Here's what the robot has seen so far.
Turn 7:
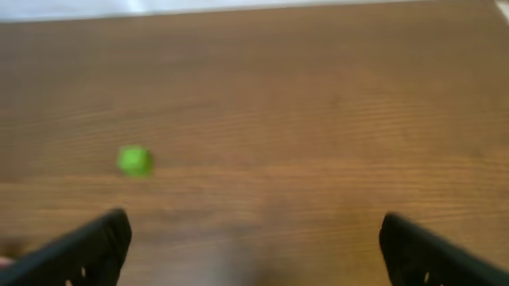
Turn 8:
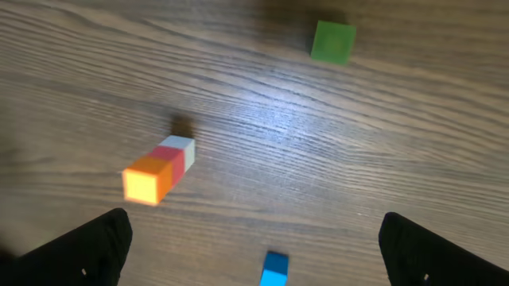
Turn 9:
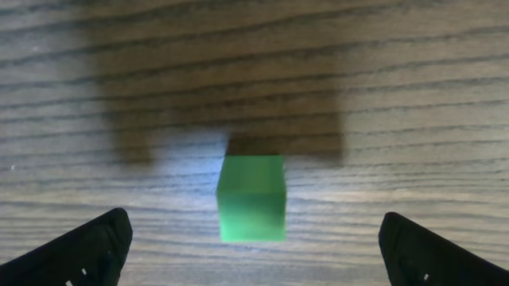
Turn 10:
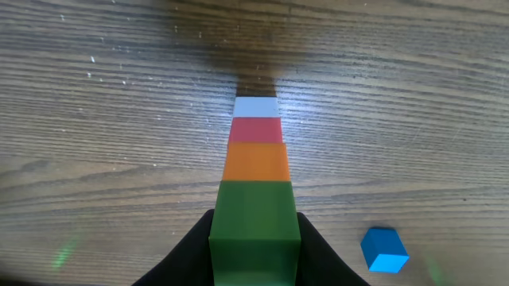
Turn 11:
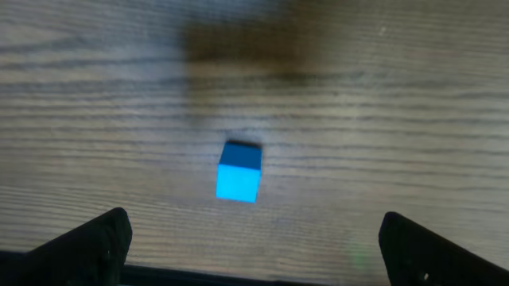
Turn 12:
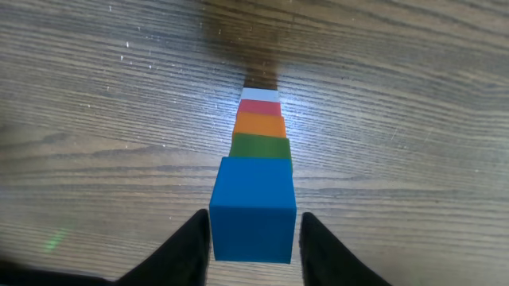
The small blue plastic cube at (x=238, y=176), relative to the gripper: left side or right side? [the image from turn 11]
Left

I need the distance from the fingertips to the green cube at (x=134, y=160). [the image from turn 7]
263 mm

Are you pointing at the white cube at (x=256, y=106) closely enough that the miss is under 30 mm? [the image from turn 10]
Yes

